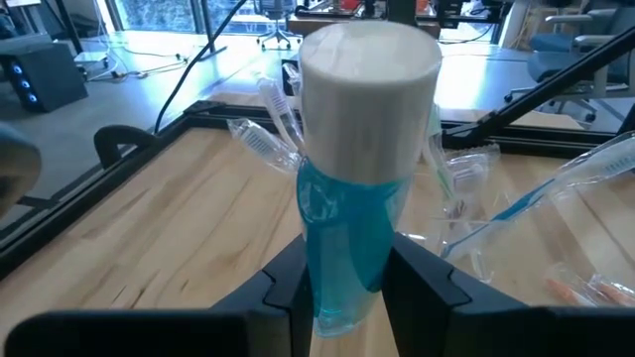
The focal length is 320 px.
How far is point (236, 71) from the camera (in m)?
3.51
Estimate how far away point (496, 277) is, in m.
0.31
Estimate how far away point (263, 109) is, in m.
0.62
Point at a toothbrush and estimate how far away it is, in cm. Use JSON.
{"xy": [611, 162], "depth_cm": 22.2}
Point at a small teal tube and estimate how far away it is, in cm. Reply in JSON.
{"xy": [349, 211], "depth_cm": 6.1}
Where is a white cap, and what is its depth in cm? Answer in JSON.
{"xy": [369, 59], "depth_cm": 4.5}
